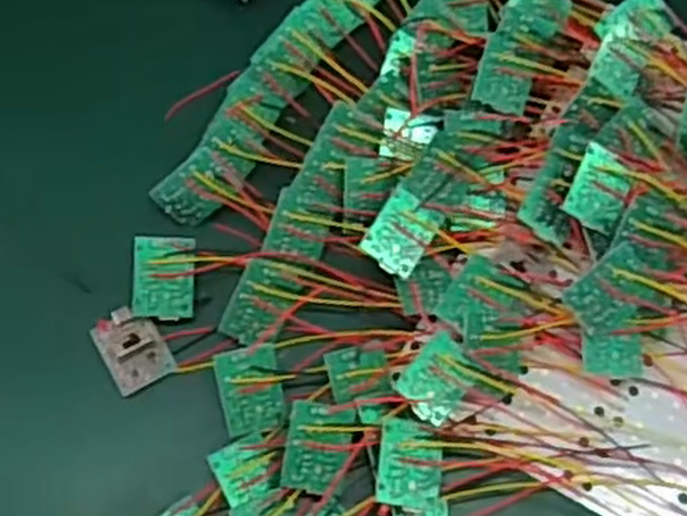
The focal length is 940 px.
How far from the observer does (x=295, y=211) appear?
0.428 meters

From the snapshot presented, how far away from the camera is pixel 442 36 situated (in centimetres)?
47.1

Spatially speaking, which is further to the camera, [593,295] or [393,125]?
[393,125]

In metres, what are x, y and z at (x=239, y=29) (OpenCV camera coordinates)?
(-0.053, -0.117, 0.485)

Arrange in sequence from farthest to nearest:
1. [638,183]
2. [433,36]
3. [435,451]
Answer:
[433,36]
[638,183]
[435,451]

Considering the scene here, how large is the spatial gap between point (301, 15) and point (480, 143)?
0.368 ft

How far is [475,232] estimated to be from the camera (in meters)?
0.436

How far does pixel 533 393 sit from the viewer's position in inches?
16.11

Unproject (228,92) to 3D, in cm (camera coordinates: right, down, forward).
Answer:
(-5.5, -7.9, 45.2)

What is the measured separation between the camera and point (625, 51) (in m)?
0.453

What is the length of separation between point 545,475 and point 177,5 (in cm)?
29.9

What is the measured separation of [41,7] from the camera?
0.498m

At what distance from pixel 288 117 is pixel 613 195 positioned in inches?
6.24

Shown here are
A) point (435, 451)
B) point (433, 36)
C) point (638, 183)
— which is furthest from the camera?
point (433, 36)

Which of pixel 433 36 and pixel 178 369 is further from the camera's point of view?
pixel 433 36

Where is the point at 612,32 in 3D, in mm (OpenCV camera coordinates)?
(127, -107, 450)

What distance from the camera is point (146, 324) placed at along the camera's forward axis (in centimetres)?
41.9

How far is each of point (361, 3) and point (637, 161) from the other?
157 mm

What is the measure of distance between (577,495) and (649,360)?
69 millimetres

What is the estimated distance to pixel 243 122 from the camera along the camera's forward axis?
447 millimetres

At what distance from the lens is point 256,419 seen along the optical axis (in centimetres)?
39.6

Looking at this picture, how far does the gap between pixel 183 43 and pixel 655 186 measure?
0.798ft

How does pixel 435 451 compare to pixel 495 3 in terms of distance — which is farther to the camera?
pixel 495 3
